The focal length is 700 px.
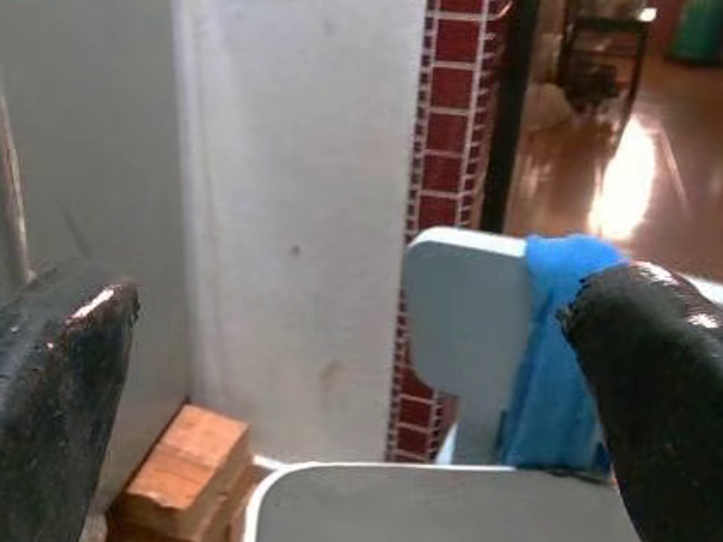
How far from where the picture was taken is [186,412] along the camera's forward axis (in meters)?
1.088

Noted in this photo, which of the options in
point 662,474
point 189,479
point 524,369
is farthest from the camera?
point 189,479

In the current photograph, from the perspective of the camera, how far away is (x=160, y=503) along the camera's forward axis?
92.1 cm

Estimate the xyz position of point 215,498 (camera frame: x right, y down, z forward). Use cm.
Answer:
(-21.6, 33.6, 100.9)

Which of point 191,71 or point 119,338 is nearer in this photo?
point 119,338

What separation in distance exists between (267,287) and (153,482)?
0.318 metres

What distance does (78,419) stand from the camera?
0.248 ft

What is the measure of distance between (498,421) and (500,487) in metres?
0.069

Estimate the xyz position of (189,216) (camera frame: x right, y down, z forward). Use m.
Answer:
(-0.250, -0.079, 0.980)

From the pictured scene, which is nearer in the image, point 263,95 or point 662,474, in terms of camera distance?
point 662,474

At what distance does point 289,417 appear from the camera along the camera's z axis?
1089 millimetres

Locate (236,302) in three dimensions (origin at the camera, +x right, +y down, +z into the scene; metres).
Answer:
(-0.189, 0.047, 1.021)

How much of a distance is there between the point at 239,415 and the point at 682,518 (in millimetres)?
1088

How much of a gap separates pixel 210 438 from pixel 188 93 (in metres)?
0.516

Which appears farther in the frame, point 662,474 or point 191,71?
point 191,71

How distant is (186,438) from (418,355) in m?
0.478

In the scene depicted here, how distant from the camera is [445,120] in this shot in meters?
0.816

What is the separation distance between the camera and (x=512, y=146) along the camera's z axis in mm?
947

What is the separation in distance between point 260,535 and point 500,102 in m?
0.603

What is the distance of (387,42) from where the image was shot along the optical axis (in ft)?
2.680

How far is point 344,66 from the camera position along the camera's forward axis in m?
0.840

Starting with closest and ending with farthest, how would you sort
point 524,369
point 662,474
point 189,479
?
1. point 662,474
2. point 524,369
3. point 189,479

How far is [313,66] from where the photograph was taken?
0.849 m
